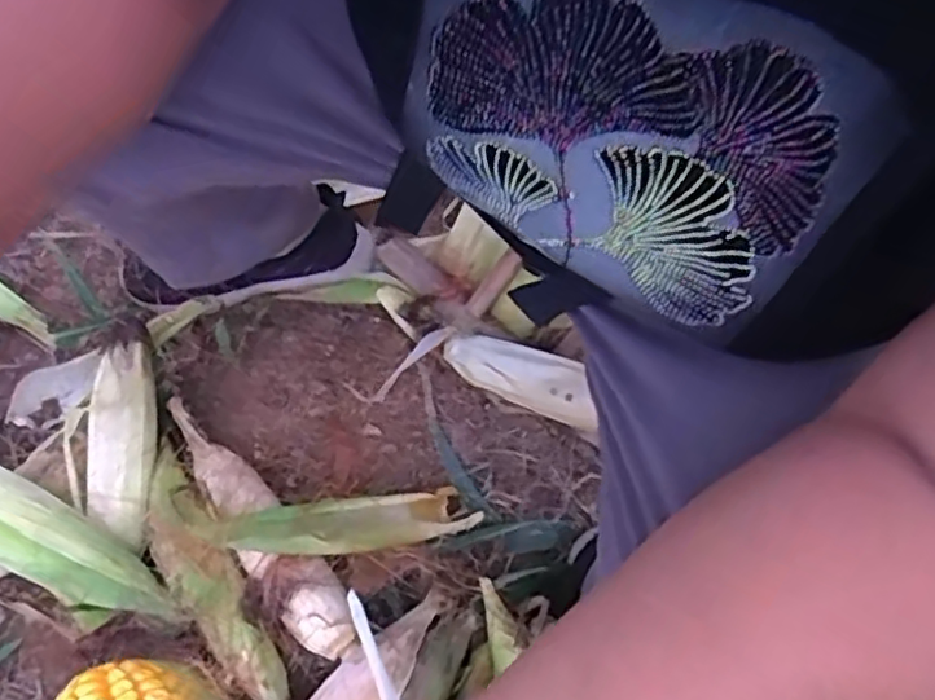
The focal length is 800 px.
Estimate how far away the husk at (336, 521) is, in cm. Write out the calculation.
Endpoints: (207, 540), (483, 514)
Real size ~ 24.2 cm
Size in the image = sqrt((483 - 207)**2 + (540 - 514)**2) = 277 px
Distance from the camera = focal length * real size / size in the image = 800 * 24.2 / 277 = 69.9 cm
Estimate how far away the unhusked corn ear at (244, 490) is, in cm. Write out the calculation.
Endpoints: (167, 407), (351, 647)
Real size ~ 26.7 cm
Size in the image = sqrt((351 - 167)**2 + (647 - 407)**2) = 302 px
Distance from the camera = focal length * real size / size in the image = 800 * 26.7 / 302 = 70.7 cm
